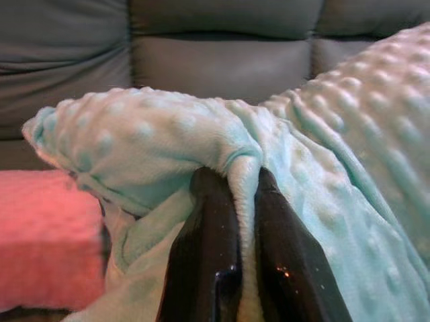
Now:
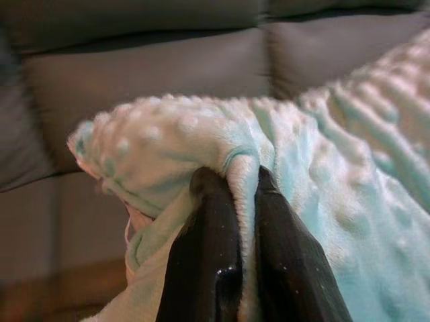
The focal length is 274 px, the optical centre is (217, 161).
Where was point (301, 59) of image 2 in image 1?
hidden
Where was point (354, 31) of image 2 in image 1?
hidden
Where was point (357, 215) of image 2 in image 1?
moved
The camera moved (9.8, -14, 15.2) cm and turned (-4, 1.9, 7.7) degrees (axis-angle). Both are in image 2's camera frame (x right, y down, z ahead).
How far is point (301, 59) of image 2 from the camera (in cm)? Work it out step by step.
Match in image 1: hidden, so can't triangulate
Depth by eye ≈ 82.2 cm
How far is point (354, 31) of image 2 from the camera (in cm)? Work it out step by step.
Match in image 1: hidden, so can't triangulate
Depth by eye ≈ 84.7 cm
